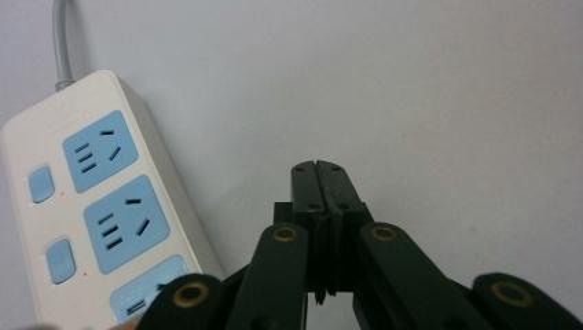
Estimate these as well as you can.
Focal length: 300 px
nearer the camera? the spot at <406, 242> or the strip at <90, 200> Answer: The spot at <406, 242> sits closer.
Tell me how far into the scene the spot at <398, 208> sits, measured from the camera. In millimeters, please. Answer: It's 149 mm away.
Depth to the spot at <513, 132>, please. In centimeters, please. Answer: 15.6 cm.
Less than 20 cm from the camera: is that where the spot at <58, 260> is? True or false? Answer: True
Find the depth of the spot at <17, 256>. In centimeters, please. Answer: That's 16.5 cm.
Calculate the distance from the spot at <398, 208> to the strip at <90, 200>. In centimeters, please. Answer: My estimate is 14.9 cm.
